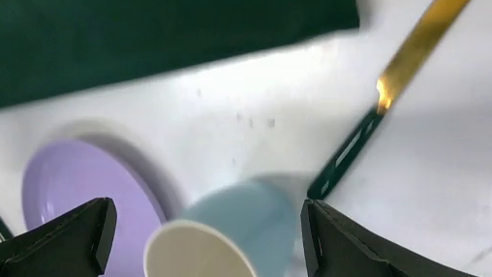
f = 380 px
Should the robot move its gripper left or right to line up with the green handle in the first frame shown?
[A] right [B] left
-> [A]
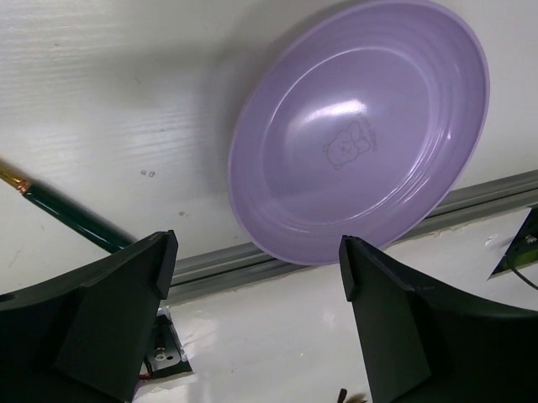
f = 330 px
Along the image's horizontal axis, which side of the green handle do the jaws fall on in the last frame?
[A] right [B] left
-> [A]
